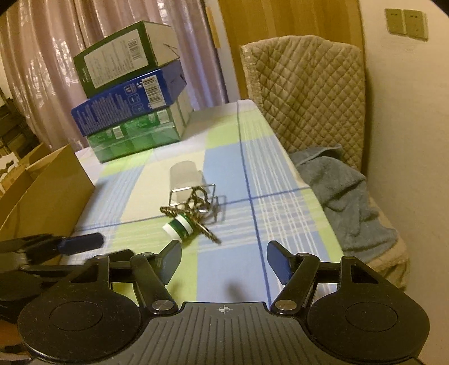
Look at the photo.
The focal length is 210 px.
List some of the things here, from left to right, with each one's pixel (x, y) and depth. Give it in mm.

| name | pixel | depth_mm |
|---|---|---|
| dark green box | [138, 49] | 345 |
| blue box | [157, 89] | 409 |
| green tissue pack | [167, 125] | 469 |
| beige quilted chair | [310, 89] | 561 |
| gray towel | [341, 191] | 553 |

